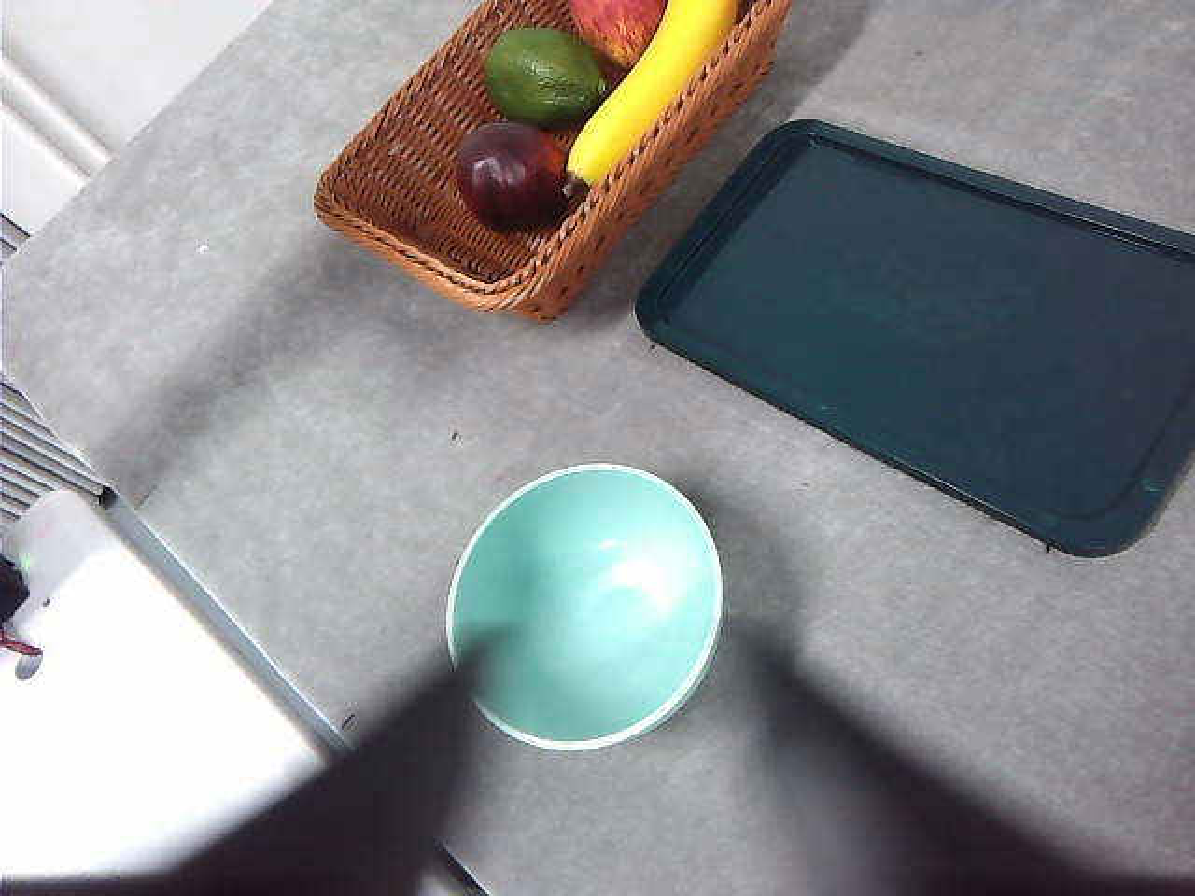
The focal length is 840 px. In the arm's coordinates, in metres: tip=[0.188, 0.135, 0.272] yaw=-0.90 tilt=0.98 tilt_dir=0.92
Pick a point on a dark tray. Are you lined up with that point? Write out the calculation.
Dark tray: pixel (984, 331)
Where the gripper would land, going straight down: (832, 852)
Gap right in the image ~ 0.100 m
Gap up in the image ~ 0.218 m
Image right, in the arm's axes = (cos(yaw), sin(yaw)) = (cos(-0.90), sin(-0.90)) = (0.622, -0.783)
Image up, in the arm's axes = (-sin(yaw), cos(yaw)) = (0.783, 0.622)
Move = gap right * image right + gap up * image up = 0.100 * (0.622, -0.783) + 0.218 * (0.783, 0.622) = (0.233, 0.057) m
New position = tip + move = (0.188, 0.135) + (0.233, 0.057) = (0.421, 0.192) m
Length of the move = sqrt(0.233**2 + 0.057**2) = 0.240 m
Lined up (within 0.02 m)? 0.240 >= 0.02, so no
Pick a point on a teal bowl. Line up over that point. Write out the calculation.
Teal bowl: pixel (587, 587)
Where the gripper would land, going straight down: (832, 852)
Gap right in the image ~ -0.098 m
Gap up in the image ~ 0.116 m
Image right, in the arm's axes = (cos(yaw), sin(yaw)) = (cos(-0.90), sin(-0.90)) = (0.622, -0.783)
Image up, in the arm's axes = (-sin(yaw), cos(yaw)) = (0.783, 0.622)
Move = gap right * image right + gap up * image up = -0.098 * (0.622, -0.783) + 0.116 * (0.783, 0.622) = (0.030, 0.149) m
New position = tip + move = (0.188, 0.135) + (0.030, 0.149) = (0.218, 0.284) m
Length of the move = sqrt(0.030**2 + 0.149**2) = 0.152 m
Already lined up (within 0.02 m)? 0.152 >= 0.02, so no
